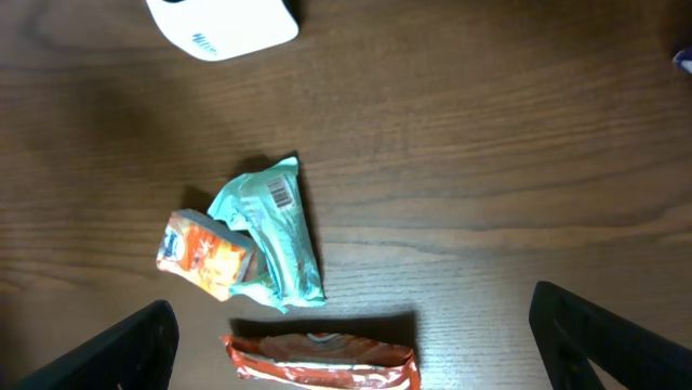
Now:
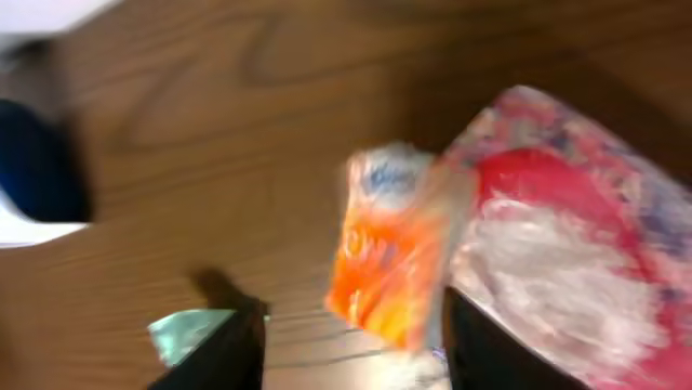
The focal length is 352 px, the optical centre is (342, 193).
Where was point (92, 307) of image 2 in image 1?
[280, 136]
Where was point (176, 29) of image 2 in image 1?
out of view
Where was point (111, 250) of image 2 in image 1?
[324, 69]
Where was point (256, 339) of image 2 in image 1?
on the gripper
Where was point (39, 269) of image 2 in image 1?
[207, 93]
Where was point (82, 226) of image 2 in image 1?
[292, 38]
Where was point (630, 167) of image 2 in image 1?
out of view
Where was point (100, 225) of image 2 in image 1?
[312, 40]
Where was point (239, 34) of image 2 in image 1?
out of view
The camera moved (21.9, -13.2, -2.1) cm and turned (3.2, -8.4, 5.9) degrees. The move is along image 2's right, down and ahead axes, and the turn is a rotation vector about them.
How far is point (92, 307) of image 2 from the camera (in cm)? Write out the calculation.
Same point in image 1: (280, 136)
Lens distortion: small
With the camera's turn undone = (280, 136) rotated by (-3.2, 8.4, -5.9) degrees = (328, 161)
Shift in x = 328 - 92 = 236 px
Pixels from centre = 328 - 342 = -14 px
Depth = (focal length * move right - pixels from centre * move ahead) / shift = (352 * 21.9 - (-14) * (-2.1)) / 236 = (7708.8 - 29.4) / 236 = 7679.4 / 236 = 32.5 cm
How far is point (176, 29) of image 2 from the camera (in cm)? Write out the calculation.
Same point in image 1: out of view, so can't triangulate
Depth by eye: about 25.6 cm
